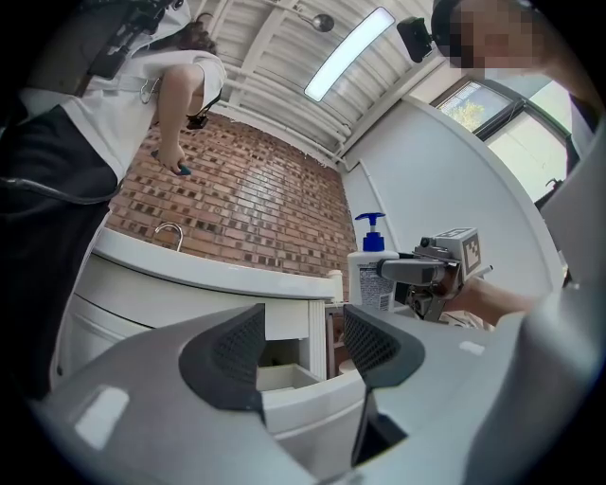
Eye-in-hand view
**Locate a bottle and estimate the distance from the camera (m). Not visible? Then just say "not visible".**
(370, 278), 0.173 metres

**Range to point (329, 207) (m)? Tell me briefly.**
Roughly 1.465 metres from the viewpoint.

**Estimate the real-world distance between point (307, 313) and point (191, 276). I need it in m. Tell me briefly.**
roughly 0.283 metres

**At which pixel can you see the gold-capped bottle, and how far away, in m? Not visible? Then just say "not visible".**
not visible

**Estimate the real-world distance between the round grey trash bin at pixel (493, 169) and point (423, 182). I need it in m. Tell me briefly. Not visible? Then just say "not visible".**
not visible

